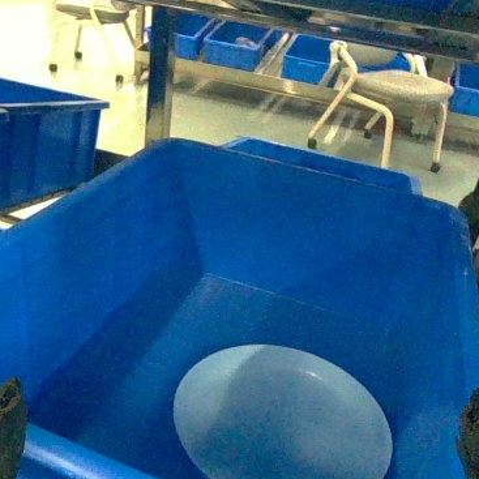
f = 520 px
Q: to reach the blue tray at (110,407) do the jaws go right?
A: no
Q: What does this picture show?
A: A smooth, pale oval object lies in a blue bin, with more blue bins and some light-colored chairs in the background.
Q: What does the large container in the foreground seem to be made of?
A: Plastic
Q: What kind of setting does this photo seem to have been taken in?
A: An indoor workspace or storage area
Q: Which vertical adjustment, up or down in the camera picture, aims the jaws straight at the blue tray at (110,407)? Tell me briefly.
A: Down, toward the blue tray at (110,407).
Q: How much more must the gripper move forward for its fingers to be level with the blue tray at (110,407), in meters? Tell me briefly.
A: Something like 0.266 m.
